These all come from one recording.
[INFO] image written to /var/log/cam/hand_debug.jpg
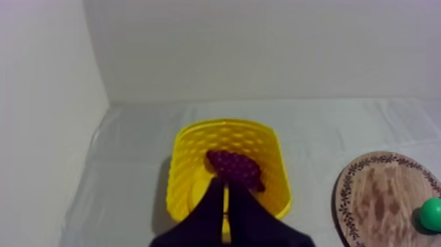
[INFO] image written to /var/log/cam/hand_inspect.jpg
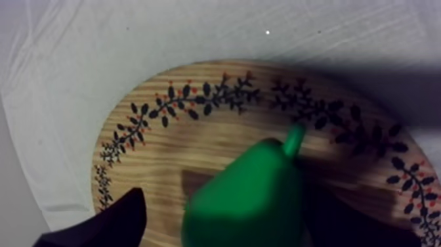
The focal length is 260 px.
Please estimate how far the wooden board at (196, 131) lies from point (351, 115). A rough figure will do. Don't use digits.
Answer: four inches
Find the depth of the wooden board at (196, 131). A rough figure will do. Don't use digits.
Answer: six inches
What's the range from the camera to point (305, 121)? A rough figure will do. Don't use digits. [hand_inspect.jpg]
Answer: five inches
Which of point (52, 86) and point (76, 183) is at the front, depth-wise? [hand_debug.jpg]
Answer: point (52, 86)
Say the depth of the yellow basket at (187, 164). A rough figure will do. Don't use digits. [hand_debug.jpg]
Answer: nineteen inches
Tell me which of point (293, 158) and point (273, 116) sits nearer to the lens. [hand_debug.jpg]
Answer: point (293, 158)
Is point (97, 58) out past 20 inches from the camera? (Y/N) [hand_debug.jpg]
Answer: Y
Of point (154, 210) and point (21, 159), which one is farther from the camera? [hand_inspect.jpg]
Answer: point (21, 159)
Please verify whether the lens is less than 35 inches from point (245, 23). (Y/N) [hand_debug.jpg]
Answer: Y
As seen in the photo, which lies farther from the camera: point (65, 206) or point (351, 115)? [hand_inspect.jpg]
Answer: point (65, 206)
